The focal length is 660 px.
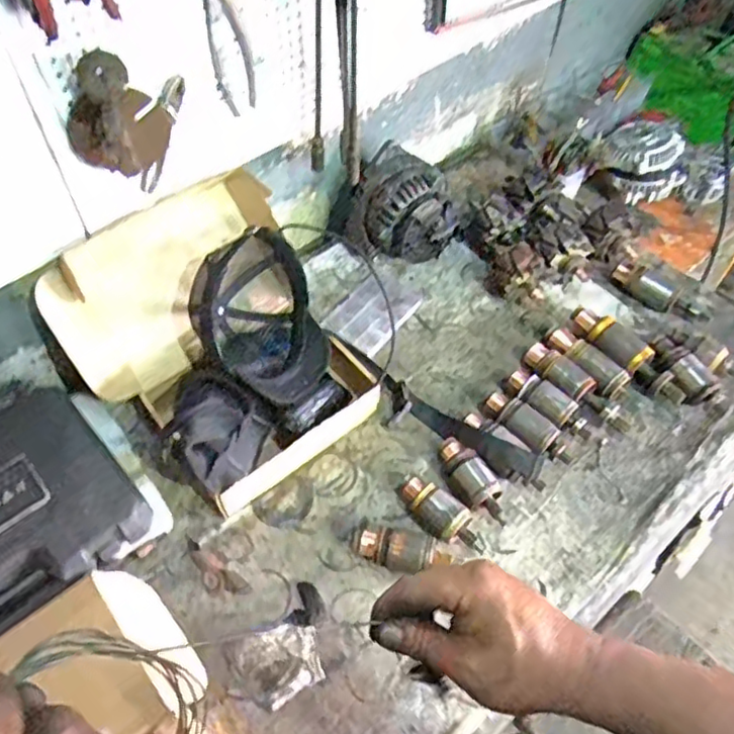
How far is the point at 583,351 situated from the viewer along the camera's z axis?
100.0 cm

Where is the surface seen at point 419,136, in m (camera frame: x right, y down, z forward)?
(0.098, -0.435, 1.253)

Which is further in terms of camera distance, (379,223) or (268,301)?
(379,223)

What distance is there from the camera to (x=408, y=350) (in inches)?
41.68

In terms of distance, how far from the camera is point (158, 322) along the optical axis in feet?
3.01

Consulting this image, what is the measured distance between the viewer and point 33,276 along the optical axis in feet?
2.81

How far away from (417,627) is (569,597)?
477mm

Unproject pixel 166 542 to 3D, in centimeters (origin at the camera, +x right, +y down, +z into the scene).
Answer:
(-25.8, 22.5, 85.1)

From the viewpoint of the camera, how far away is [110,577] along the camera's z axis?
765mm

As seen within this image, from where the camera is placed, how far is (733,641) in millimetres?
1309

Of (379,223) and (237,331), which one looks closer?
(237,331)

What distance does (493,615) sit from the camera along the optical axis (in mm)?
396

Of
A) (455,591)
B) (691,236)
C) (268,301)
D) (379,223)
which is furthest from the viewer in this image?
(691,236)

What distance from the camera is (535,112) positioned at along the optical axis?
135.6 cm

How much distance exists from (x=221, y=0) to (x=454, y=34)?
550 millimetres

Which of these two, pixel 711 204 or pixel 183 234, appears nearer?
pixel 183 234

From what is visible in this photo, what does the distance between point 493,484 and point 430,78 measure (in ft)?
2.40

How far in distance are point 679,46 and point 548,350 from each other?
3.225 ft

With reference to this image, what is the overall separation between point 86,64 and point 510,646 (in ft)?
2.15

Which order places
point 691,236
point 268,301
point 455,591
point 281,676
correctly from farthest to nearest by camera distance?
point 691,236 > point 268,301 > point 281,676 > point 455,591

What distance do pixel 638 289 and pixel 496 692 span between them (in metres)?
0.90

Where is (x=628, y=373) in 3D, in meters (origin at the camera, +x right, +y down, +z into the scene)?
(0.396, 0.010, 1.004)

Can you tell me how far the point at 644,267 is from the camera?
1143 millimetres
